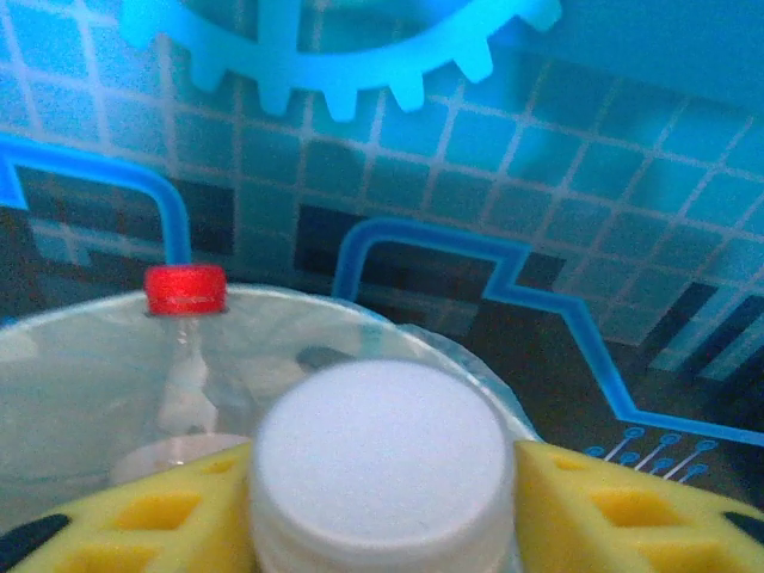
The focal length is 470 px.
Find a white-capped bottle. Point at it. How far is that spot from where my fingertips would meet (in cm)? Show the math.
Where the fingertips would meet: pixel (390, 464), depth ≈ 9.3 cm
White-capped bottle: pixel (380, 454), depth ≈ 7.0 cm
Ahead = object depth − fingertip depth = 7.0 − 9.3 = -2.3 cm
Right of the fingertips ≈ -0.2 cm
Down from the fingertips ≈ -1.0 cm
Distance = √(ahead² + right² + down²) = √((-2.3)² + (-0.2)² + (-1.0)²) = 2.5 cm
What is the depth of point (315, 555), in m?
0.060
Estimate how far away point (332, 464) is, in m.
0.068
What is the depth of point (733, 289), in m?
0.312
